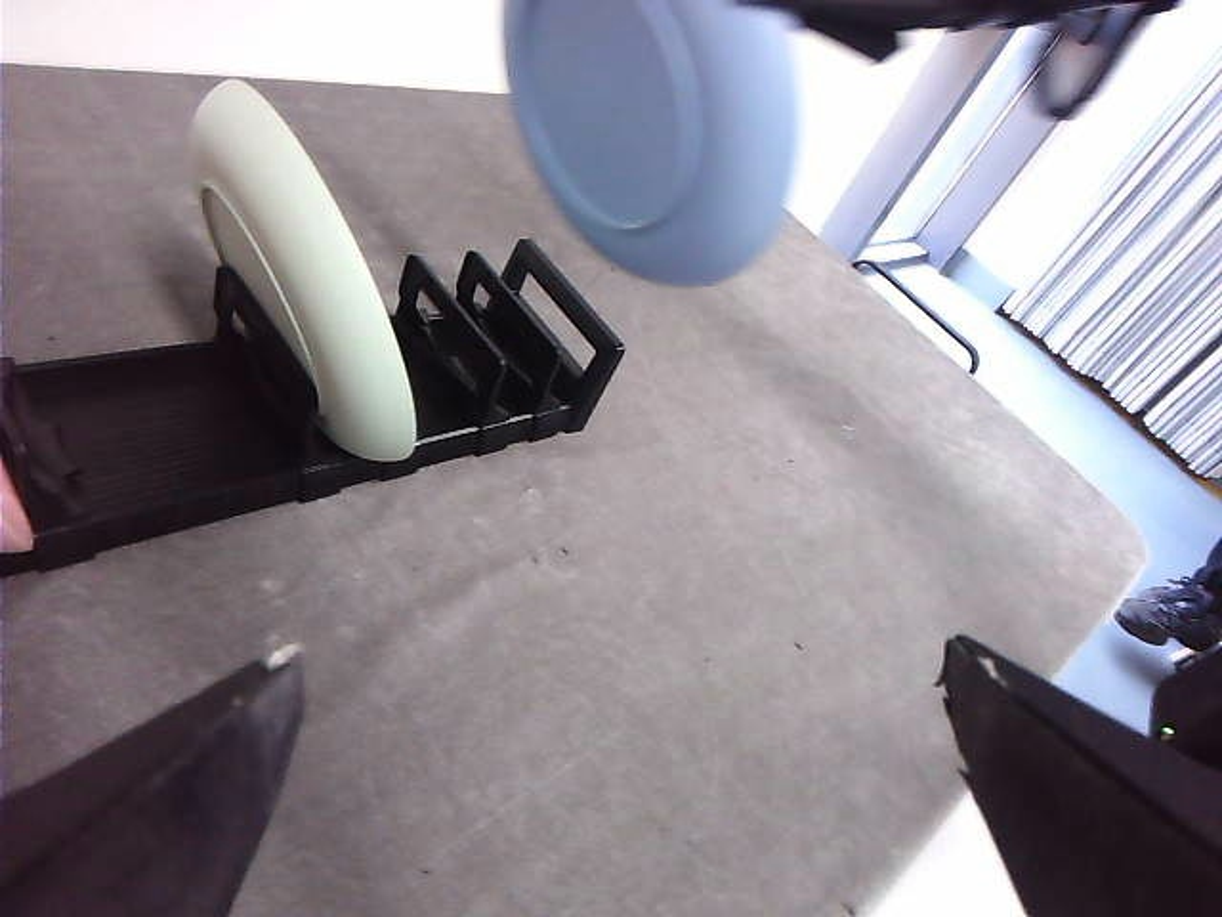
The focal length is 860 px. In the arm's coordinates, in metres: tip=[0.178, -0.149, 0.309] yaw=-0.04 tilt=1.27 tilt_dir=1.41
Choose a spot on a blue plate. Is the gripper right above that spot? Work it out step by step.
Blue plate: pixel (655, 106)
Spot straight below the gripper: below the picture
Gap right in the picture ≈ 0.013 m
Gap up in the picture ≈ 0.276 m
Picture right, in the arm's axes = (cos(yaw), sin(yaw)) = (cos(-0.04), sin(-0.04)) = (0.999, -0.040)
Picture up, in the arm's axes = (-sin(yaw), cos(yaw)) = (0.040, 0.999)
Move = gap right × picture right + gap up × picture up = 0.013 × (0.999, -0.040) + 0.276 × (0.040, 0.999) = (0.024, 0.275) m
Goal = tip + move = (0.178, -0.149) + (0.024, 0.275) = (0.202, 0.126) m
Distance to move = √(0.024² + 0.275²) = 0.276 m
Lined up (within 0.02 m)? 0.276 ≥ 0.02, so no
